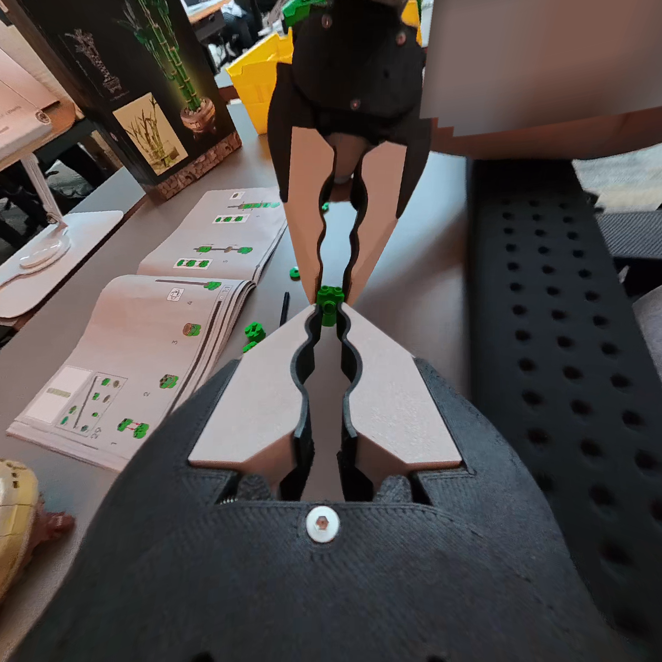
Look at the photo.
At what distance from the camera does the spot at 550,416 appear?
15.3 cm
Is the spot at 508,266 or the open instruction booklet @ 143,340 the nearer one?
The spot at 508,266
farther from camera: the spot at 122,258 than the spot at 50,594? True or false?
True
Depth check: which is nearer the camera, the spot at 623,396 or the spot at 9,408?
The spot at 623,396
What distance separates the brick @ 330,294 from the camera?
16.1 cm
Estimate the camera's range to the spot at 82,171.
201.2 cm
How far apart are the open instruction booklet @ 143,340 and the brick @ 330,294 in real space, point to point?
22.4 cm
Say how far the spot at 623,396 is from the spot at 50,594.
36.2 cm
